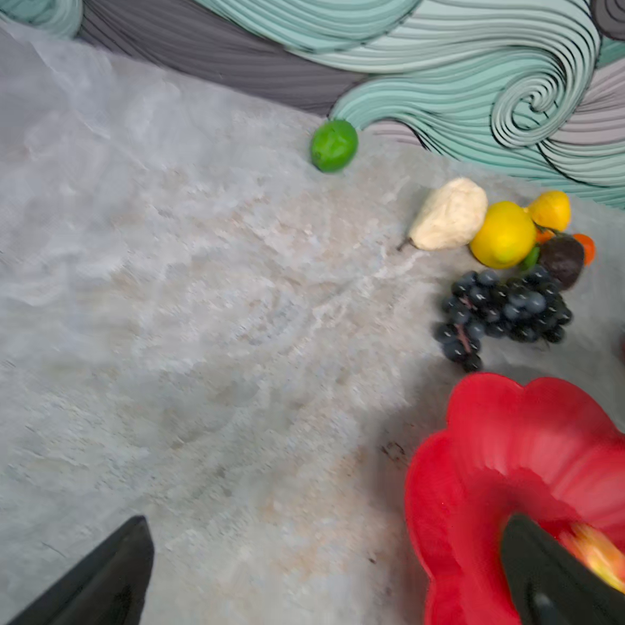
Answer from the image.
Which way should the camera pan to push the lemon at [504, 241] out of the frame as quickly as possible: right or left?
left

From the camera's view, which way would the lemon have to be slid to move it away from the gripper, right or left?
right

